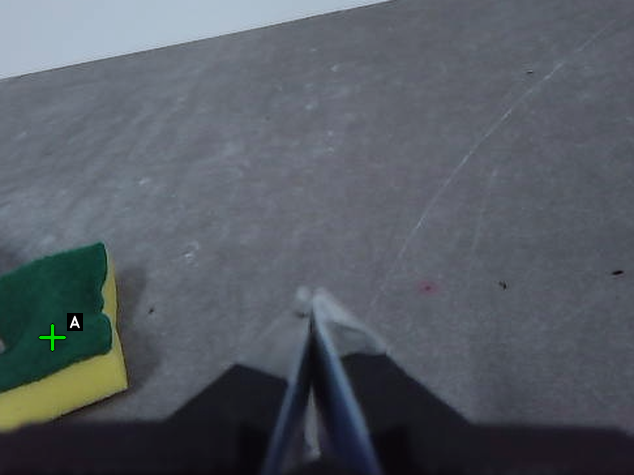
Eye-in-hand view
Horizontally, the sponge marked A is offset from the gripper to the left.
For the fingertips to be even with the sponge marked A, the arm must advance 5.1 inches.
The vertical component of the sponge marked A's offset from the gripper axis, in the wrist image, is 3.9 inches down.
